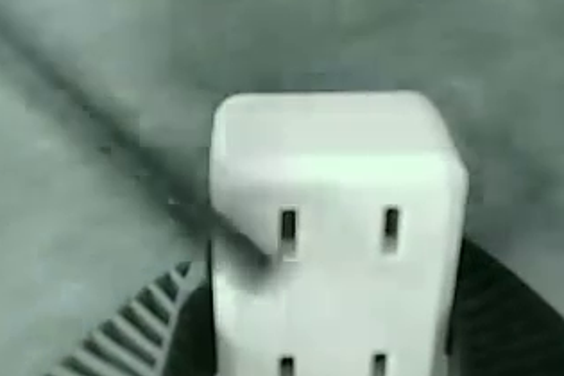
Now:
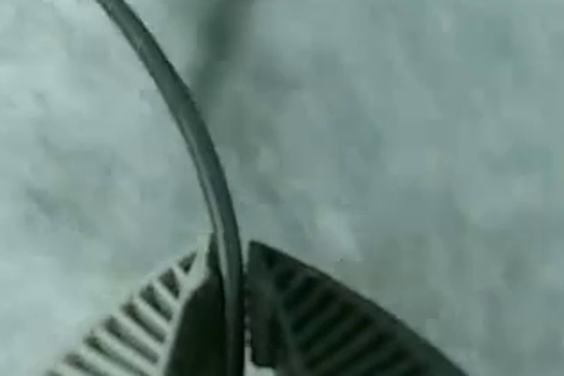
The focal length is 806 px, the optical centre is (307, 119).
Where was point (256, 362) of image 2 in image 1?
on the gripper
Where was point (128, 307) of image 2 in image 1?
on the gripper
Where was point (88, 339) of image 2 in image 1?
on the gripper
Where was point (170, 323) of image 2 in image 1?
on the gripper
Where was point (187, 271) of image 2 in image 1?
on the gripper
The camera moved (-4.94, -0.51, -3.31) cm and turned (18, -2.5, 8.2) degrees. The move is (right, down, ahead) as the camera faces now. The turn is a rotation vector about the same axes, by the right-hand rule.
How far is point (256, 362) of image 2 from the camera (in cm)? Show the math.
In image 1: it moves with the camera, so can't triangulate
Estimated depth ~ 11.3 cm
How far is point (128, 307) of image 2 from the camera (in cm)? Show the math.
In image 1: it moves with the camera, so can't triangulate
Estimated depth ~ 10.3 cm
